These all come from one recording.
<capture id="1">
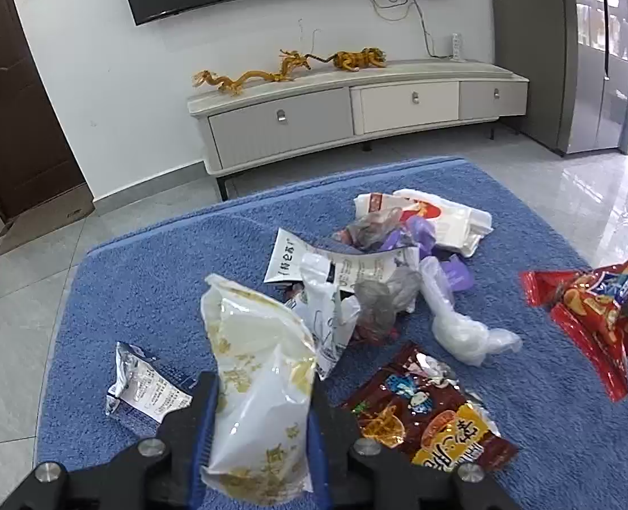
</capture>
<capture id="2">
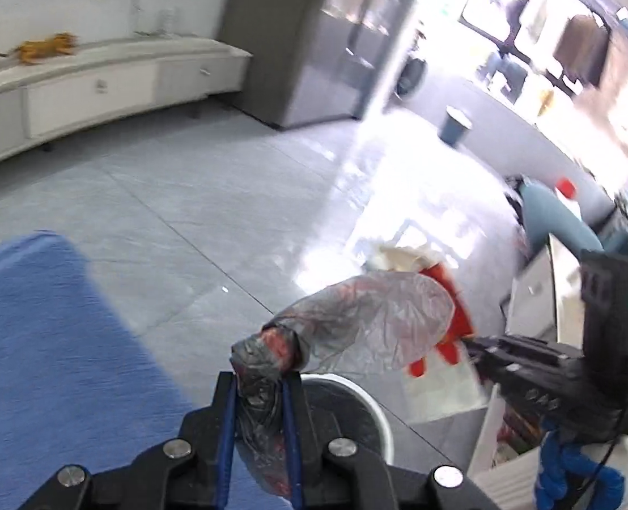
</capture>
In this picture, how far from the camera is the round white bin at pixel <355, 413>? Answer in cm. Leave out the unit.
56.7
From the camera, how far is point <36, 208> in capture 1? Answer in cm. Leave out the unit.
178.0
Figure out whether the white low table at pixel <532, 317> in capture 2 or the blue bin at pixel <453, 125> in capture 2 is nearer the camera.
white low table
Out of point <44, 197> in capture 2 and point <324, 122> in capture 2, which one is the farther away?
point <324, 122> in capture 2
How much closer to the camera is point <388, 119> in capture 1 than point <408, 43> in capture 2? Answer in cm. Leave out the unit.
73.6
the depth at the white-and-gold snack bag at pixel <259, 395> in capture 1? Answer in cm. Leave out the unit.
8.9
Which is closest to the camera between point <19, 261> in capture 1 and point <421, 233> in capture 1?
point <421, 233> in capture 1
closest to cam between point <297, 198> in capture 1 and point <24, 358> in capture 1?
point <297, 198> in capture 1
